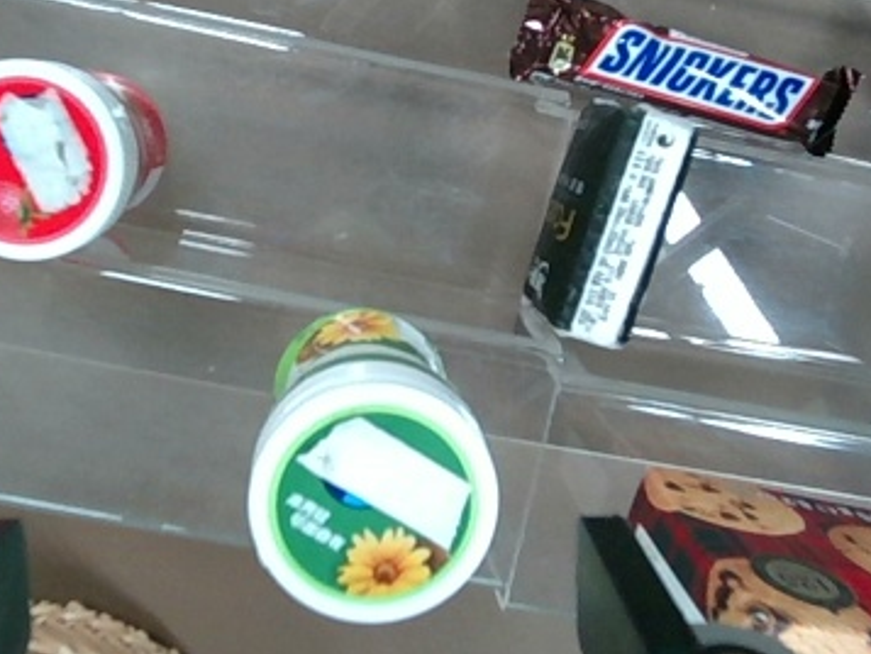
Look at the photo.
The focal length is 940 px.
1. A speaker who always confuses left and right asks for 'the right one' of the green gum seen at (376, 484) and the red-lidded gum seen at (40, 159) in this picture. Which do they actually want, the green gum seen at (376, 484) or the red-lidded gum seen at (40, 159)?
The red-lidded gum.
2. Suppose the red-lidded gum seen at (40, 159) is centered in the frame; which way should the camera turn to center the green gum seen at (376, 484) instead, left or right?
Right.
